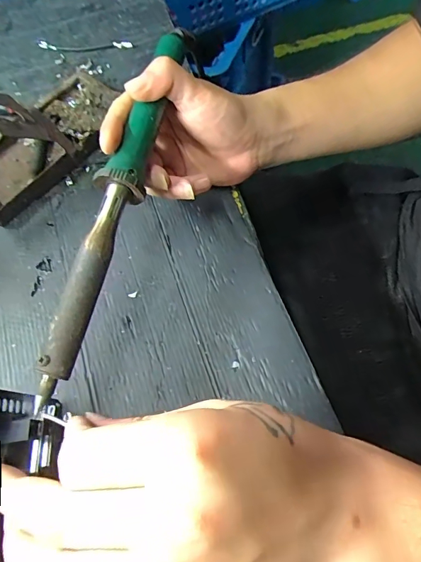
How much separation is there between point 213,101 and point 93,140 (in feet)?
0.459

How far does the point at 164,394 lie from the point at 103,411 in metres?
0.042

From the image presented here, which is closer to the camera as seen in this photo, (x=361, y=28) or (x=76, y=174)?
(x=76, y=174)

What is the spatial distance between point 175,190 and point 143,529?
0.672 feet

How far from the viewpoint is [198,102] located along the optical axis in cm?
27.6

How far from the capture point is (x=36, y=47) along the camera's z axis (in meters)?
0.434

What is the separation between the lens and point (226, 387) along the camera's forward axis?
0.272m

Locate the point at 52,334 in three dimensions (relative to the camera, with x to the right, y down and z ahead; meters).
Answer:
(-0.087, 0.030, 0.225)

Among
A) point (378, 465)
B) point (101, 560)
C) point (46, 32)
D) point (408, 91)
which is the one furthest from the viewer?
point (46, 32)

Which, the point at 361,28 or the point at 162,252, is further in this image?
the point at 361,28

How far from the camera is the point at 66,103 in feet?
1.257

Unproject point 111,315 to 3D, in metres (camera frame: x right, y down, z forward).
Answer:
(-0.073, 0.025, 0.302)

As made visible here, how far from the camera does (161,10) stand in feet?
1.452

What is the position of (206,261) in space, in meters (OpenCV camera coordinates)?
(-0.003, -0.015, 0.317)

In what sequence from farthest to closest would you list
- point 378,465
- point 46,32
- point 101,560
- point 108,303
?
point 46,32
point 108,303
point 378,465
point 101,560

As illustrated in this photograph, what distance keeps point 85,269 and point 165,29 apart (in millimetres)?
327

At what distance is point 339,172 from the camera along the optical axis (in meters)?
0.478

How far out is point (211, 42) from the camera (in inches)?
25.19

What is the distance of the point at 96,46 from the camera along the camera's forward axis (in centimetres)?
43.1

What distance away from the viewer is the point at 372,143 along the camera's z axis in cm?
36.1

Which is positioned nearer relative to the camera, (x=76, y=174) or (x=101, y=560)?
(x=101, y=560)

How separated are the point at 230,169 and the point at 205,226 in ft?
0.160

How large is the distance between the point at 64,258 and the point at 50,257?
0.040ft
